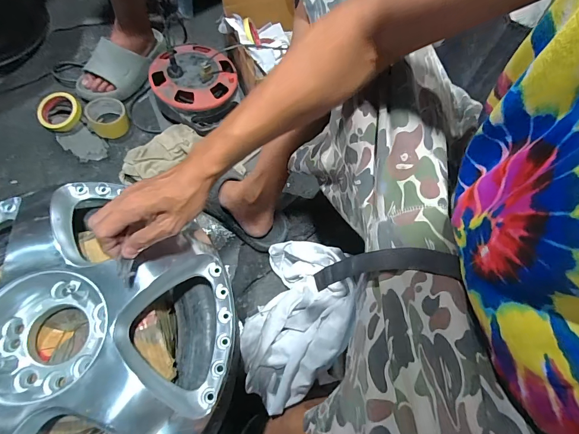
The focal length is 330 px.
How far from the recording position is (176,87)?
2.535 feet

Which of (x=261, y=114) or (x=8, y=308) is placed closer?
(x=261, y=114)

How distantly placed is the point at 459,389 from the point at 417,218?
0.154 m

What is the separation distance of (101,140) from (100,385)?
624 mm

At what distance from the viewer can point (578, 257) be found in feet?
0.548

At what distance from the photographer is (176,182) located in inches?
14.73

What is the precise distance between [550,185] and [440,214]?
138 millimetres

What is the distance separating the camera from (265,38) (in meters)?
0.905

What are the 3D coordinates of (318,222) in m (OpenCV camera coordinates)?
(0.067, 0.013, 0.742)

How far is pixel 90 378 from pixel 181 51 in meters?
0.742

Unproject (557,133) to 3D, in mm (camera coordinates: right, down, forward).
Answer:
(172, -54, 210)

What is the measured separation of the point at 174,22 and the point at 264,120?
86.6 cm

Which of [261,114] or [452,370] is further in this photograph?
[261,114]

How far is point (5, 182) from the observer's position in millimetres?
745

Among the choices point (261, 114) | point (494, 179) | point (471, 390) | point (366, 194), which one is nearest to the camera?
point (471, 390)

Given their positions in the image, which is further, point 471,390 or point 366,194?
point 366,194

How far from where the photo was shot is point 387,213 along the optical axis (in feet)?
1.146

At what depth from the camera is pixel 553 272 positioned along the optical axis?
7.17 inches

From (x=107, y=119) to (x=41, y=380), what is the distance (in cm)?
66.1

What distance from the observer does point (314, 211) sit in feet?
2.460

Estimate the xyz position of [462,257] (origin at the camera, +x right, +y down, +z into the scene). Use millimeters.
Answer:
(139, 32, 263)

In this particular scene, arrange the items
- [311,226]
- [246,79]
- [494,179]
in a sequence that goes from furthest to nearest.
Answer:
[246,79]
[311,226]
[494,179]

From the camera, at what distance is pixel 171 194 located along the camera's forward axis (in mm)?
371
